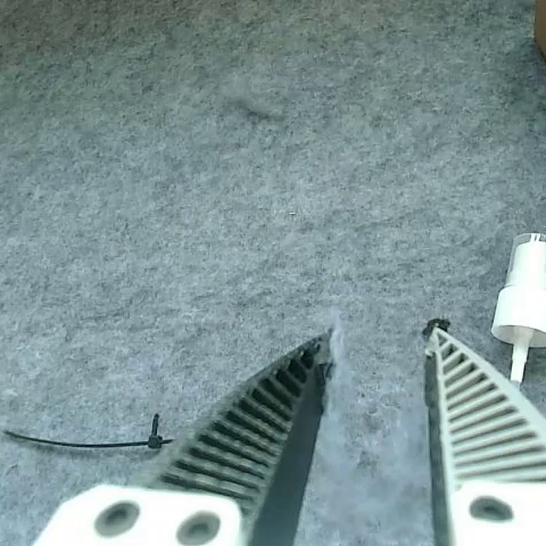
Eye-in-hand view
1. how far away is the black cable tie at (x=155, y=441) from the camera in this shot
21.3 cm
